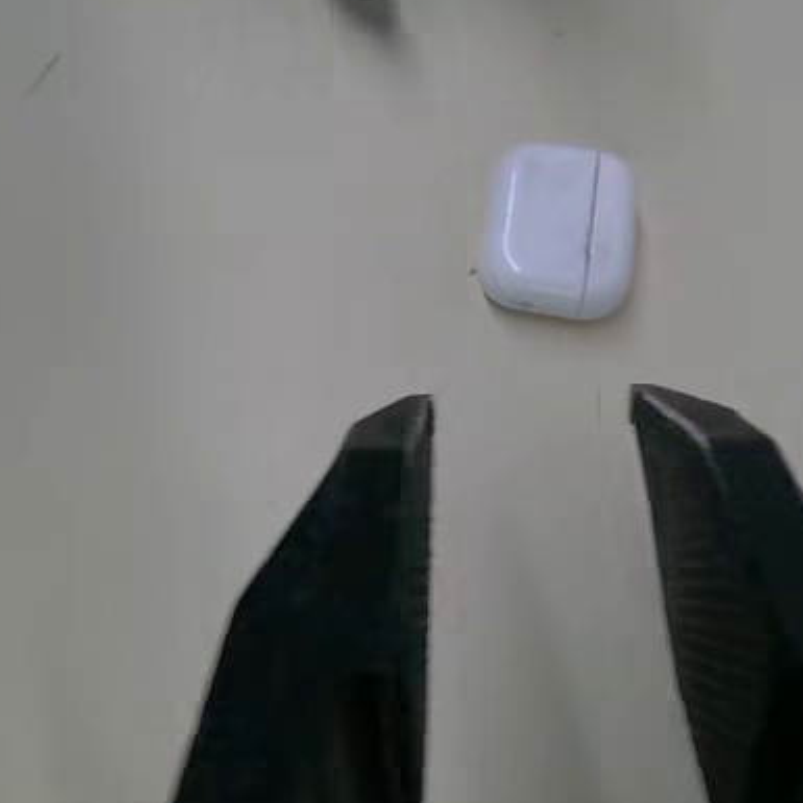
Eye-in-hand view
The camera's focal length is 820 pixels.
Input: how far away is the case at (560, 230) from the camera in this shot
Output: 23.3 cm
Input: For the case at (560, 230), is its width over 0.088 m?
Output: nope
